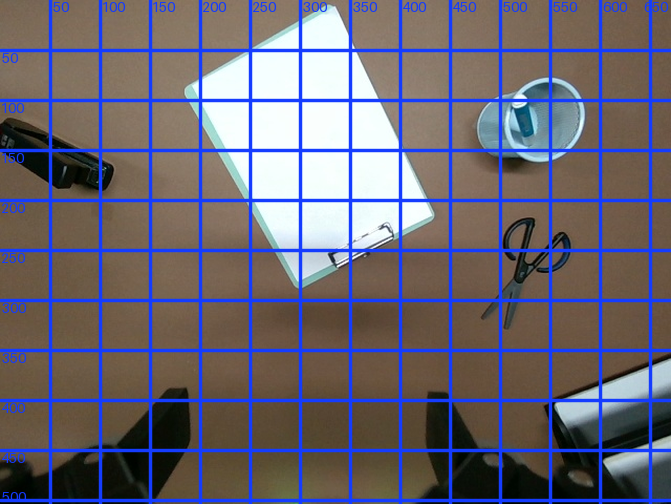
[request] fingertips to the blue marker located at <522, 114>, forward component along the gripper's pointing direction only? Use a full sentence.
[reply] In the gripper's forward direction, the gap from the tips to the blue marker located at <522, 114> measures 31.0 cm.
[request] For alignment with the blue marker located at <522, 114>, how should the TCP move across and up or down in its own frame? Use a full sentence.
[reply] The horizontal and vertical correction to target the blue marker located at <522, 114> is 22.1 cm to the right and 18.1 cm up.
